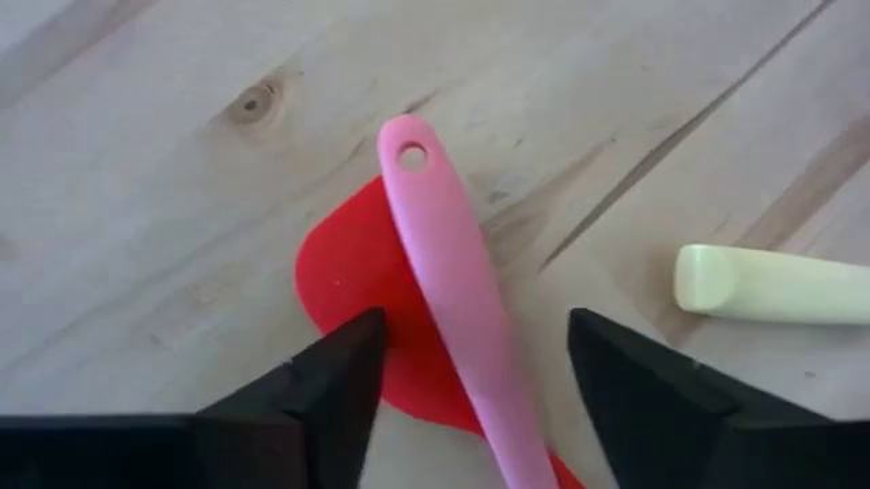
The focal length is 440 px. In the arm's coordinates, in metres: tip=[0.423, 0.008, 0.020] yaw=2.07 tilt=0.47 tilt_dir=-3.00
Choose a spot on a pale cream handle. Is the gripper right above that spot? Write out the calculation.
Pale cream handle: pixel (775, 283)
Spot straight below the gripper: (479, 325)
Error right in the image: about 0.076 m
Error up in the image: about 0.011 m
Image right, in the arm's axes = (cos(yaw), sin(yaw)) = (cos(2.07), sin(2.07)) = (-0.479, 0.878)
Image up, in the arm's axes = (-sin(yaw), cos(yaw)) = (-0.878, -0.479)
Move = error right * image right + error up * image up = 0.076 * (-0.479, 0.878) + 0.011 * (-0.878, -0.479) = (-0.046, 0.061) m
Goal = tip + move = (0.423, 0.008) + (-0.046, 0.061) = (0.377, 0.069) m
Length of the move = sqrt((-0.046)^2 + 0.061^2) = 0.076 m
Lined up (within 0.02 m)? 0.076 >= 0.02, so no
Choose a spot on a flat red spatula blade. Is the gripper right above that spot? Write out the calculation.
Flat red spatula blade: pixel (345, 306)
Spot straight below the gripper: (479, 325)
Error right in the image: about -0.032 m
Error up in the image: about 0.005 m
Image right, in the arm's axes = (cos(yaw), sin(yaw)) = (cos(2.07), sin(2.07)) = (-0.479, 0.878)
Image up, in the arm's axes = (-sin(yaw), cos(yaw)) = (-0.878, -0.479)
Move = error right * image right + error up * image up = -0.032 * (-0.479, 0.878) + 0.005 * (-0.878, -0.479) = (0.011, -0.030) m
Goal = tip + move = (0.423, 0.008) + (0.011, -0.030) = (0.434, -0.022) m
Length of the move = sqrt(0.011^2 + (-0.030)^2) = 0.032 m
Lined up (within 0.02 m)? 0.032 >= 0.02, so no
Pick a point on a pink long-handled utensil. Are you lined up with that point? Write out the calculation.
Pink long-handled utensil: pixel (449, 294)
Spot straight below the gripper: (479, 325)
Error right in the image: about -0.011 m
Error up in the image: about 0.008 m
Image right, in the arm's axes = (cos(yaw), sin(yaw)) = (cos(2.07), sin(2.07)) = (-0.479, 0.878)
Image up, in the arm's axes = (-sin(yaw), cos(yaw)) = (-0.878, -0.479)
Move = error right * image right + error up * image up = -0.011 * (-0.479, 0.878) + 0.008 * (-0.878, -0.479) = (-0.002, -0.013) m
Goal = tip + move = (0.423, 0.008) + (-0.002, -0.013) = (0.421, -0.005) m
Length of the move = sqrt((-0.002)^2 + (-0.013)^2) = 0.013 m
Lined up (within 0.02 m)? 0.013 < 0.02, so yes
